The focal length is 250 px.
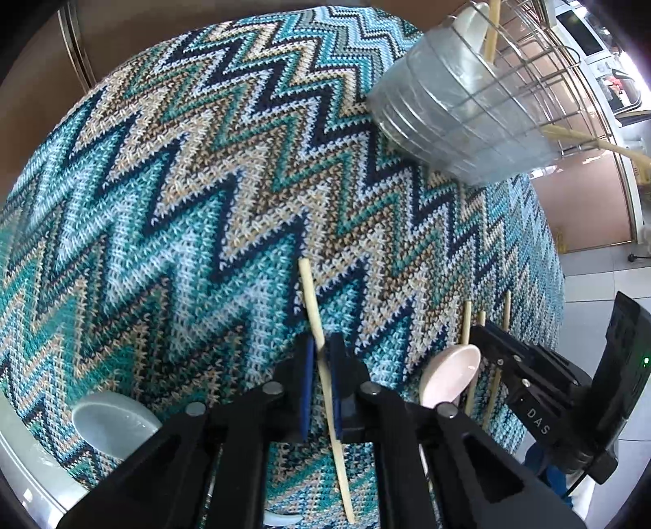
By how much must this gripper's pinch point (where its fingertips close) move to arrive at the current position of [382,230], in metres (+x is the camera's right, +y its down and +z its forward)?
(0.036, -0.061, 0.012)

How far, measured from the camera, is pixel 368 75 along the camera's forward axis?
15.6 cm

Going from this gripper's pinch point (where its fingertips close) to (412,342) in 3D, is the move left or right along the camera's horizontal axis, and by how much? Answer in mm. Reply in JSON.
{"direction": "right", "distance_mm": 57}

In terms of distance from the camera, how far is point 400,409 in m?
0.07

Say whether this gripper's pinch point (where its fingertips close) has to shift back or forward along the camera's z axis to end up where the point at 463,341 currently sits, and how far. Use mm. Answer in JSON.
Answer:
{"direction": "forward", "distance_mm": 31}

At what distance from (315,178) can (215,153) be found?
5.6cm

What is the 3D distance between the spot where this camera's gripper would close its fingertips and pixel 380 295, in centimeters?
4.1

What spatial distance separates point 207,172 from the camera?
10.7 centimetres

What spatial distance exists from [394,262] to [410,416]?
0.09 metres

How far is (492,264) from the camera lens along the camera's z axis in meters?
0.19

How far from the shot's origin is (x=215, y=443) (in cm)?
6.1

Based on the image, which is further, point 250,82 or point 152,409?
point 250,82

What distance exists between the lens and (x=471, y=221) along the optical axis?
0.18m

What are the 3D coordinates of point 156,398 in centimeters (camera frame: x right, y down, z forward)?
(-8.0, 6.0, 9.0)

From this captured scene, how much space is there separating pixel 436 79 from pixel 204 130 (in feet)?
0.42

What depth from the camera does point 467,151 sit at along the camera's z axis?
13.5cm

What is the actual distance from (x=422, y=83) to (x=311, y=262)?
0.397ft

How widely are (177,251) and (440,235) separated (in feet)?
0.54

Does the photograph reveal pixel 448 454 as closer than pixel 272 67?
Yes

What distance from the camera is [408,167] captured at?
0.517ft

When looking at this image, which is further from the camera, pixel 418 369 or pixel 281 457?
pixel 418 369

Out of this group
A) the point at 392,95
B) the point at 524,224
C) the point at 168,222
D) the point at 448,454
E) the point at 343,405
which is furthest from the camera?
the point at 524,224

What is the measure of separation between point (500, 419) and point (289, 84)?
36.8 centimetres

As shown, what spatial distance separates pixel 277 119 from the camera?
123 millimetres

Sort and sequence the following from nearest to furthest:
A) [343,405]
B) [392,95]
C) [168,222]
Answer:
[343,405], [168,222], [392,95]

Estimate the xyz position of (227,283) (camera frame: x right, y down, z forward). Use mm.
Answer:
(-43, 4, 108)

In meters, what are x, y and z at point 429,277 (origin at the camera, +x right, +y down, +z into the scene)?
(0.071, 0.002, 0.155)
